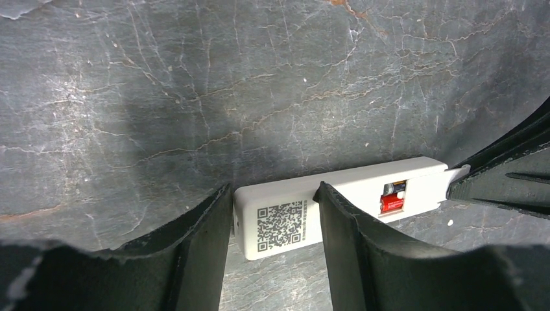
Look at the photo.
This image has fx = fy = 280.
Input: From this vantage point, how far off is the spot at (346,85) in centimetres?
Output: 16.4 cm
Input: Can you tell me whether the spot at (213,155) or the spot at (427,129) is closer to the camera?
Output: the spot at (213,155)
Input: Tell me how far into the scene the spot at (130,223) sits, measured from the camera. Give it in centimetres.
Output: 13.5 cm
